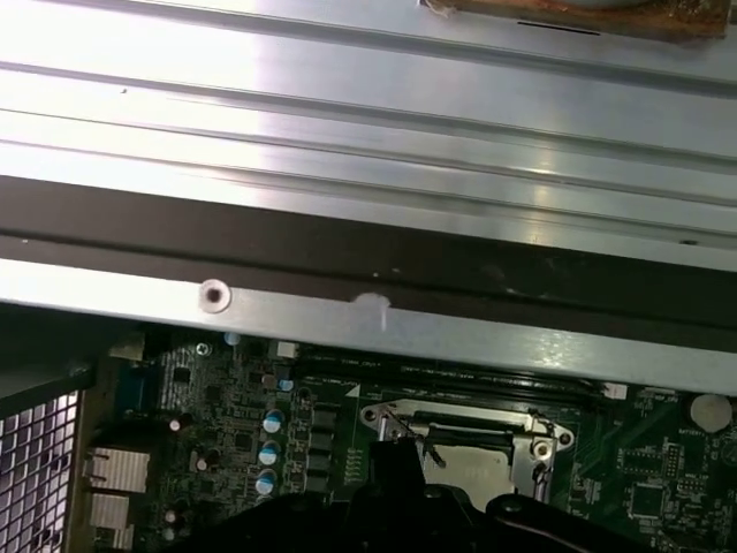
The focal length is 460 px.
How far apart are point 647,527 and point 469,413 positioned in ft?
0.346

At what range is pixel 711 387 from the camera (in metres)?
0.068

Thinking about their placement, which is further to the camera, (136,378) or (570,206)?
(570,206)

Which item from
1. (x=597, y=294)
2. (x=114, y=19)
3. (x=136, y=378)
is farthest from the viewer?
(x=114, y=19)

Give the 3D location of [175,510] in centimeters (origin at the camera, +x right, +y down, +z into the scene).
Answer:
(-8.7, 10.5, 20.6)

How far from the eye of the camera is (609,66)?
0.240m

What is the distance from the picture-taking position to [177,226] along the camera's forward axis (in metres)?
0.065

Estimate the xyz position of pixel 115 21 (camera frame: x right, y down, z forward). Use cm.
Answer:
(-12.9, -13.4, 23.2)

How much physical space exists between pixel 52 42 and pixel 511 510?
0.290 m

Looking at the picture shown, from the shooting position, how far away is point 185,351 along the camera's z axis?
21.4 centimetres

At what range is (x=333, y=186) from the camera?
0.805ft

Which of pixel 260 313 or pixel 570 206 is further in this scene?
pixel 570 206

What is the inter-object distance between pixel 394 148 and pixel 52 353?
0.180m

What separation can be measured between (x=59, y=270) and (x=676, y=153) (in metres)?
0.286

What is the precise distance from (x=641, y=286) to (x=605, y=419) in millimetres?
182

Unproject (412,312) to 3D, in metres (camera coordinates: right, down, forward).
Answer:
(0.007, 0.005, 0.067)

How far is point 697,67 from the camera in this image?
24.1cm

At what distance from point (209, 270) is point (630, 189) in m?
0.249

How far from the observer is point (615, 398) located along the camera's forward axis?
19.9 centimetres

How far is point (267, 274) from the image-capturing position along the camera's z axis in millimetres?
66

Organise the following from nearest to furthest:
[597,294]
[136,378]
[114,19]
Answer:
1. [597,294]
2. [136,378]
3. [114,19]

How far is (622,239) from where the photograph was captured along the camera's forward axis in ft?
0.816

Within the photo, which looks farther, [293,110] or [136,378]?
[293,110]
